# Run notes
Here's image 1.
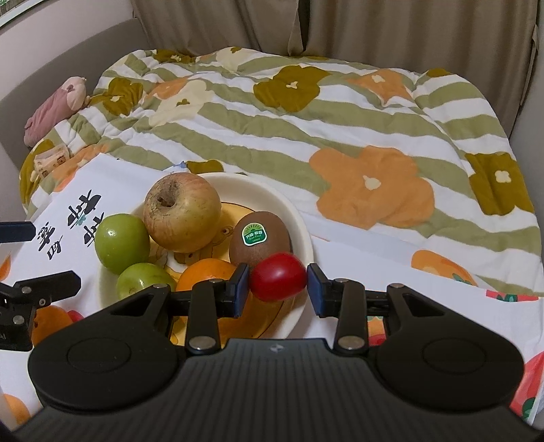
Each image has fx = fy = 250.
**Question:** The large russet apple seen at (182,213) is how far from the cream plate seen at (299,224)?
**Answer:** 93 mm

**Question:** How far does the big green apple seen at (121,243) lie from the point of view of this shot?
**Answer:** 177 mm

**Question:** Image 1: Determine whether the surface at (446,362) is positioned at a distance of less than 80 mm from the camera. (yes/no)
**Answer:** yes

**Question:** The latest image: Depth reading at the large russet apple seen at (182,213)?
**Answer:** 188 mm

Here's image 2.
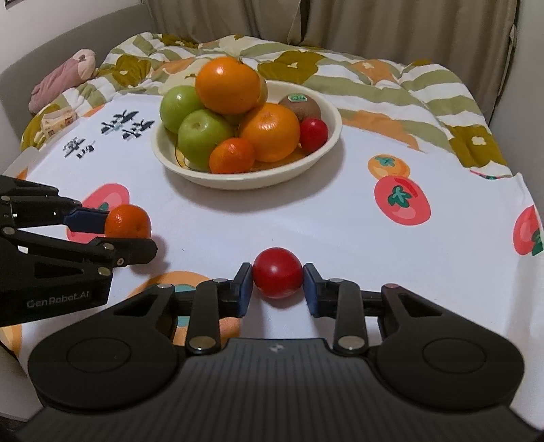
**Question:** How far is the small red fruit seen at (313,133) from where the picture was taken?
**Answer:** 222 mm

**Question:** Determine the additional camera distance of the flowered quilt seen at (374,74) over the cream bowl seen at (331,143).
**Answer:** 605 mm

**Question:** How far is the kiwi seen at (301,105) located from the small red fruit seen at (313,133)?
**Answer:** 41 mm

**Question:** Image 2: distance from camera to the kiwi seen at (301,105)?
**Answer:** 241 mm

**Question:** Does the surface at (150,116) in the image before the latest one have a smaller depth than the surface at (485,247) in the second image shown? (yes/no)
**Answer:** no

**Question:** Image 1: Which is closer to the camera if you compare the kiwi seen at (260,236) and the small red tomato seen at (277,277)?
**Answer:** the small red tomato

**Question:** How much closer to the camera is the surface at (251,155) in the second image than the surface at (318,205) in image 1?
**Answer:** 273 mm

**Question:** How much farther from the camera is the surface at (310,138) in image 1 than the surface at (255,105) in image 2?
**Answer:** 385 mm

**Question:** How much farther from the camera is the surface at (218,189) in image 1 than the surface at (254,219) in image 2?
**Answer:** 52 mm

